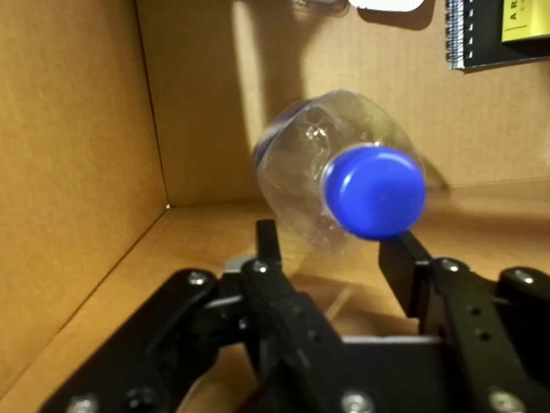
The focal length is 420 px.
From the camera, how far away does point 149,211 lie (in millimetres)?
283

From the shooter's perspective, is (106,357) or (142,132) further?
(142,132)

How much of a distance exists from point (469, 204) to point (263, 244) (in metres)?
0.190

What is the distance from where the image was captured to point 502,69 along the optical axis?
29.5 centimetres

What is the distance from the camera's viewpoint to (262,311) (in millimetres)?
103

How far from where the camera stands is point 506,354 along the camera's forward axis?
8.4cm

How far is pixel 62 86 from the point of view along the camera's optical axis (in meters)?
0.181

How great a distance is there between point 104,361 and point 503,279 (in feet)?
0.353

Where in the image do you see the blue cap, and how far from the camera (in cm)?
(374, 192), 14.4 cm

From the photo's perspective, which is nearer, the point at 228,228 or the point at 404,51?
the point at 228,228

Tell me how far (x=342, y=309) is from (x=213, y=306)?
0.235ft

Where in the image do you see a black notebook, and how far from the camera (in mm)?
(483, 54), 283 mm

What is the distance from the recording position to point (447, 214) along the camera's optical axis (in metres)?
0.265

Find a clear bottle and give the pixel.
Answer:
(308, 166)

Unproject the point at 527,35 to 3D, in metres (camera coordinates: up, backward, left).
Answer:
(0.101, -0.256, -0.149)

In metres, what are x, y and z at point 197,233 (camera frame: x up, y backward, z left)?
(-0.017, -0.264, 0.049)

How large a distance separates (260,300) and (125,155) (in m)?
0.176

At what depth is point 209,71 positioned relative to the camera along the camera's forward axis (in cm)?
29.7

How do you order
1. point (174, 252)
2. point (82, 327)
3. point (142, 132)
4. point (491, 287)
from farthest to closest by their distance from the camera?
1. point (142, 132)
2. point (174, 252)
3. point (82, 327)
4. point (491, 287)

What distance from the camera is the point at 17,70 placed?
14.9cm

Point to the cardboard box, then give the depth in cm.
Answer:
(36, 172), 15.5 cm
